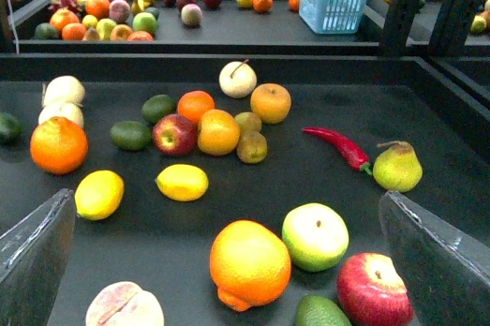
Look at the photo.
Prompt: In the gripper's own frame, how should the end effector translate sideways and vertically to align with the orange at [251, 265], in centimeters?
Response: right by 5.9, down by 29.4

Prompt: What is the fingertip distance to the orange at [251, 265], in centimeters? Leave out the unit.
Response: 36.9

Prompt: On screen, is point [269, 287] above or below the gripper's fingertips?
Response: below

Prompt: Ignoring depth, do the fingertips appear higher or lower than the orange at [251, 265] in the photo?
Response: higher

